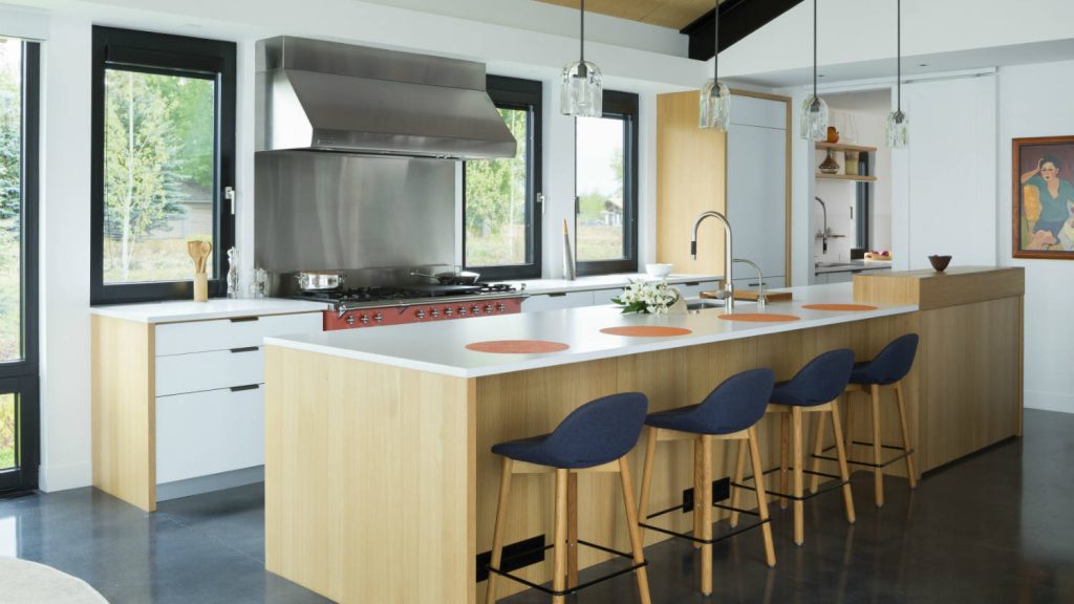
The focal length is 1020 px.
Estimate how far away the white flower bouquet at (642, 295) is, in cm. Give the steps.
Edges: (612, 298), (681, 297)
True size ≈ 32.1 cm
Apparent size = sqrt((681 - 612)^2 + (298 - 297)^2) = 69 px
Distance = focal length * true size / apparent size = 1020 * 32.1 / 69 = 474.5 cm
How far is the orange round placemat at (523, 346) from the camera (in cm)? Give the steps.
Edges: (465, 347), (569, 347)
True size ≈ 35.7 cm
Apparent size = 569 - 465 = 104 px
Distance = focal length * true size / apparent size = 1020 * 35.7 / 104 = 350.1 cm
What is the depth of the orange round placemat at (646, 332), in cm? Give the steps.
Edges: (600, 331), (691, 331)
True size ≈ 35.7 cm
Apparent size = 691 - 600 = 91 px
Distance = focal length * true size / apparent size = 1020 * 35.7 / 91 = 400.2 cm
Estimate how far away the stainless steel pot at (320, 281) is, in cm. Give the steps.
Edges: (296, 281), (343, 281)
True size ≈ 27.6 cm
Apparent size = 343 - 296 = 47 px
Distance = focal length * true size / apparent size = 1020 * 27.6 / 47 = 599.0 cm
